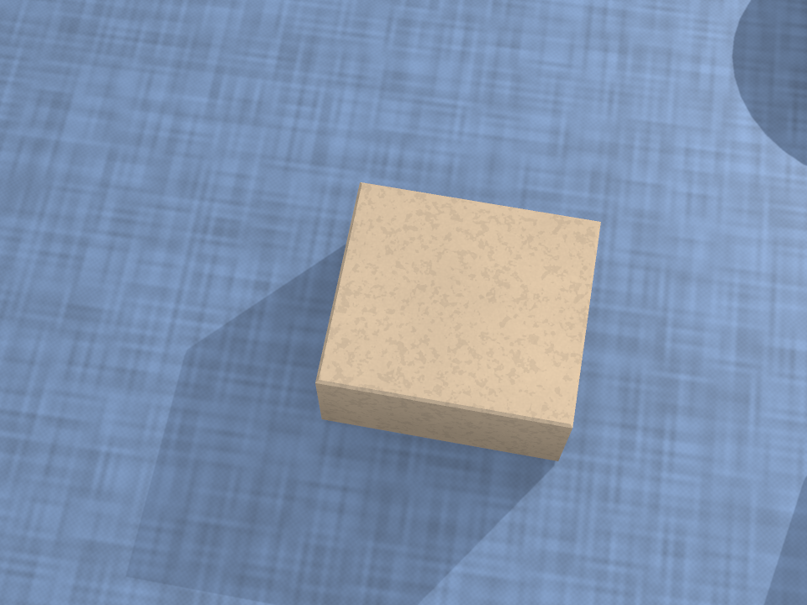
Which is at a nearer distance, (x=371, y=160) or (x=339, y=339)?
(x=339, y=339)

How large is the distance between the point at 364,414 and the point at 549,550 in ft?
0.21

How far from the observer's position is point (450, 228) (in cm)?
35.7

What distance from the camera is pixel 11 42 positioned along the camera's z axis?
0.42 metres

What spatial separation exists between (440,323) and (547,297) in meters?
0.03

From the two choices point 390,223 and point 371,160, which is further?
point 371,160

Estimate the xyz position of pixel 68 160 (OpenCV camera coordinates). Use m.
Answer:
(-0.106, -0.045, 0.404)

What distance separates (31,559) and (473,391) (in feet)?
0.43

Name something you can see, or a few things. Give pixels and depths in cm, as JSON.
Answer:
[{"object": "box", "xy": [459, 322], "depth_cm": 34.6}]

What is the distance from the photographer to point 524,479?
1.195 feet

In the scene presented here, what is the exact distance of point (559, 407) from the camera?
0.34m

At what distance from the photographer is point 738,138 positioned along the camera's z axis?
0.41 meters

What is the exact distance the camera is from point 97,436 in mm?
369

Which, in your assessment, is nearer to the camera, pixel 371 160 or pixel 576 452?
pixel 576 452

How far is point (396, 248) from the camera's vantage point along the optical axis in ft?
1.17

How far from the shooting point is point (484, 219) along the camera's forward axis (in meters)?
0.36

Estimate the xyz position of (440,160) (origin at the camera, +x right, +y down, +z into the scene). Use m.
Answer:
(0.012, -0.045, 0.404)

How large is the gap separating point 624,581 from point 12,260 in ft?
0.68
